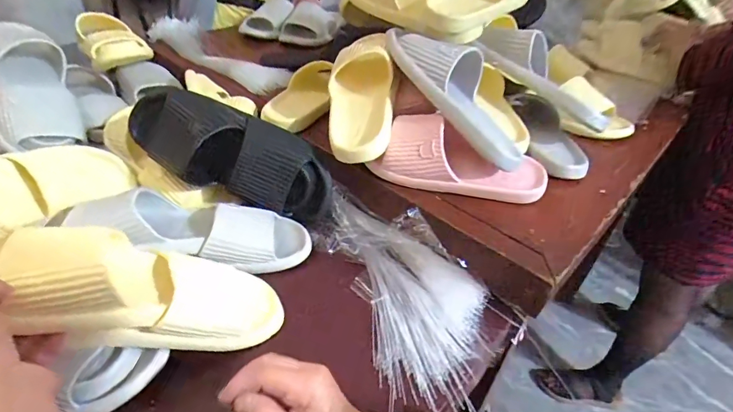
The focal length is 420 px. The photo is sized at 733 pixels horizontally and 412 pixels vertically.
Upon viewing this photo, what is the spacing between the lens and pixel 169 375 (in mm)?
414

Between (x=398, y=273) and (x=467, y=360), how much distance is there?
0.14 m

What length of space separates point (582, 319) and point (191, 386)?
145.6 centimetres

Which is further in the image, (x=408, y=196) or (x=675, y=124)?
(x=675, y=124)

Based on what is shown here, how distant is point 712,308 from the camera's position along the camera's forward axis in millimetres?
1551

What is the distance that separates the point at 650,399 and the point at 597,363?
188 millimetres

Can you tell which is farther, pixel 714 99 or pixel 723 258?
pixel 723 258

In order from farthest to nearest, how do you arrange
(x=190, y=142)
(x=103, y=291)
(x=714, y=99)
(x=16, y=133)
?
(x=714, y=99)
(x=16, y=133)
(x=190, y=142)
(x=103, y=291)

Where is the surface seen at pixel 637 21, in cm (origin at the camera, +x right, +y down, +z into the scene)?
(71.3, -48.7, 109.8)

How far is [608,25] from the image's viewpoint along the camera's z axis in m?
1.07

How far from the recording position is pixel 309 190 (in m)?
0.58

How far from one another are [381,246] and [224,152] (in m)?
0.24

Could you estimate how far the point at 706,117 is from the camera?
2.544 ft

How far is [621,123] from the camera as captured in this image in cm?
76.9

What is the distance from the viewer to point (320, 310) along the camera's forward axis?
49.9 cm

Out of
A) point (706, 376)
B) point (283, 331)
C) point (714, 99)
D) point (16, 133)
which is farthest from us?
point (706, 376)

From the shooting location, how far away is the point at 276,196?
58.9 centimetres

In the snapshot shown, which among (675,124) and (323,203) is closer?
(323,203)

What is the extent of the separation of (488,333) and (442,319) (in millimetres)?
55

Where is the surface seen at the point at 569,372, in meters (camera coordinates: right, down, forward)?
(0.634, 0.522, 1.304)

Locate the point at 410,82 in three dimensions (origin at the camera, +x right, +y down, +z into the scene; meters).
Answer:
(0.061, -0.169, 0.568)

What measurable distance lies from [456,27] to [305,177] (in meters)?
0.30

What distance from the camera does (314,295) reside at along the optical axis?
510 millimetres
